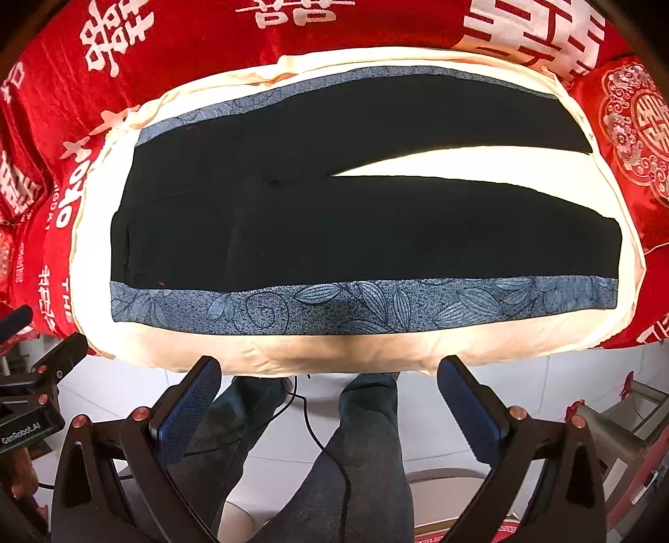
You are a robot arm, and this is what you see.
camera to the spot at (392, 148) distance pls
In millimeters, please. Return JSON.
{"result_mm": 259}
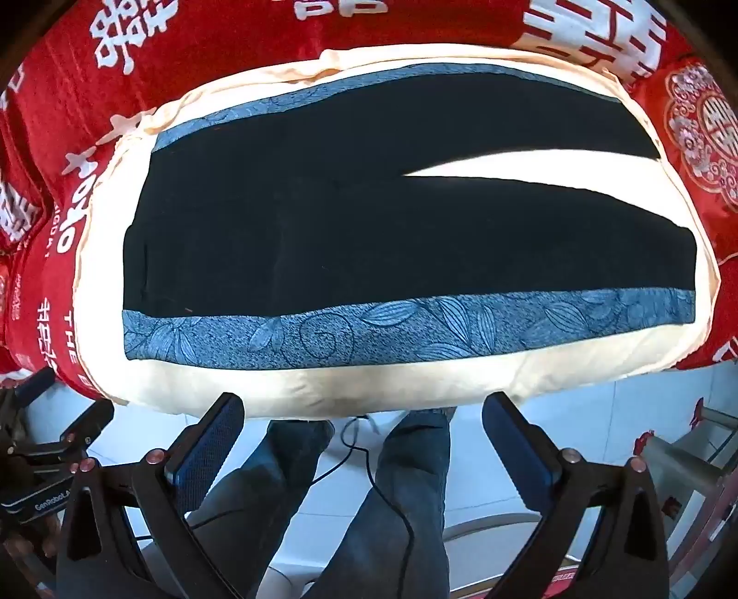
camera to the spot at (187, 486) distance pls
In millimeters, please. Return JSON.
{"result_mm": 65}
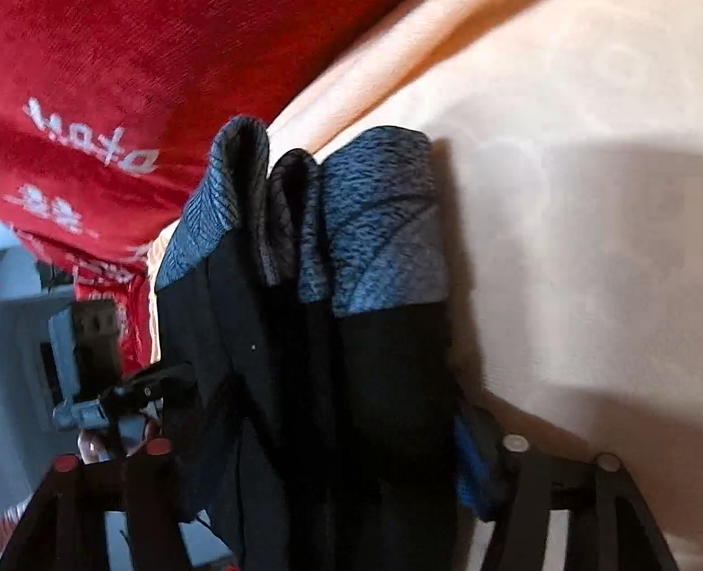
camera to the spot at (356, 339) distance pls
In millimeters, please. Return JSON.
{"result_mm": 95}
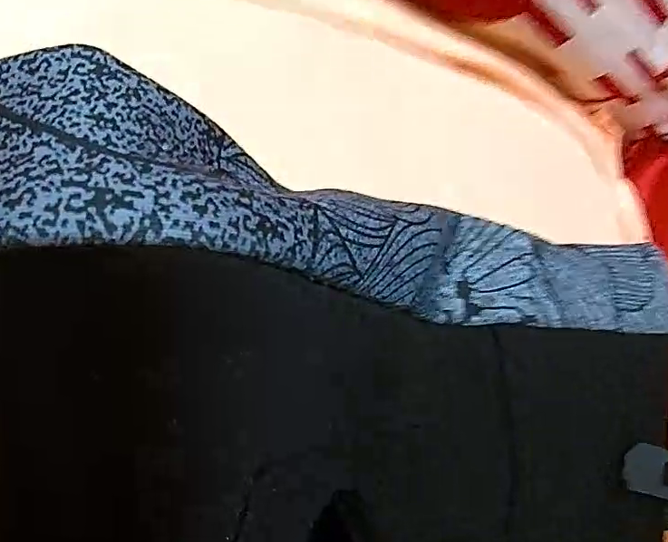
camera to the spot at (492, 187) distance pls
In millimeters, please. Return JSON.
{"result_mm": 355}
